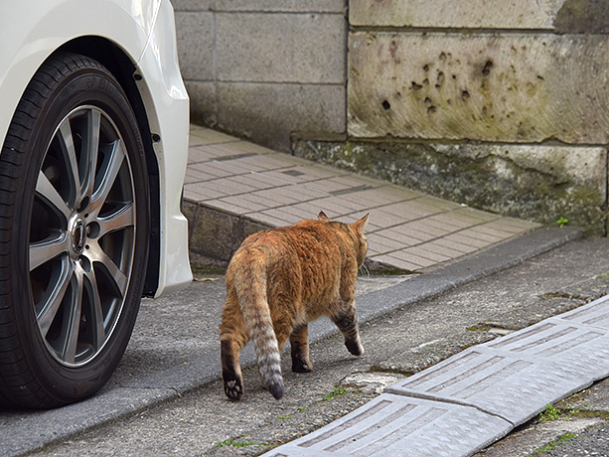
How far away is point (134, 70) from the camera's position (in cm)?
702

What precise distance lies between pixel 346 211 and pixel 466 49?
192 cm

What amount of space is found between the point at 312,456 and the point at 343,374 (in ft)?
6.43

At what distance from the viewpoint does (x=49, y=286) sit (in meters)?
6.20

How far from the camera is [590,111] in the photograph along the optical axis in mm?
13412

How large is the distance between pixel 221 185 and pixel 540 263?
2160mm

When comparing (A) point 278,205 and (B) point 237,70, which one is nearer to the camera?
(A) point 278,205

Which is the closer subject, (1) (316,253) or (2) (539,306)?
(1) (316,253)

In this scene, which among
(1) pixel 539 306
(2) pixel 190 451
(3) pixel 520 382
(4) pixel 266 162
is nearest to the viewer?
(2) pixel 190 451

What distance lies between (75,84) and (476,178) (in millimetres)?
8208

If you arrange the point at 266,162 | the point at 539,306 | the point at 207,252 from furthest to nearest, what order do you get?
the point at 266,162 > the point at 207,252 > the point at 539,306

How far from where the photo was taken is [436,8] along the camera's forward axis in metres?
13.9

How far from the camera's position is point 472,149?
1415cm

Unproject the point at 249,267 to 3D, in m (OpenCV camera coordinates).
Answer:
(-0.19, 0.14, 6.68)

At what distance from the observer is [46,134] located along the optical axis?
598cm

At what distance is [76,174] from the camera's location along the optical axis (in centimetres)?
632

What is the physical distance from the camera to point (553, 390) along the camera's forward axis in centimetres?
688

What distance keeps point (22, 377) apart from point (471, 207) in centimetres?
879

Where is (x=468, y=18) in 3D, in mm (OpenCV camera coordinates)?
(1181, -1514, 13749)

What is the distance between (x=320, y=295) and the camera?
7.44m

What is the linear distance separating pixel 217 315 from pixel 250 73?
5.97 m

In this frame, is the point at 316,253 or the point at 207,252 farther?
the point at 207,252

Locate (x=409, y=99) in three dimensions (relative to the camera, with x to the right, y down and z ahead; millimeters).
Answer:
(788, -963, 14281)
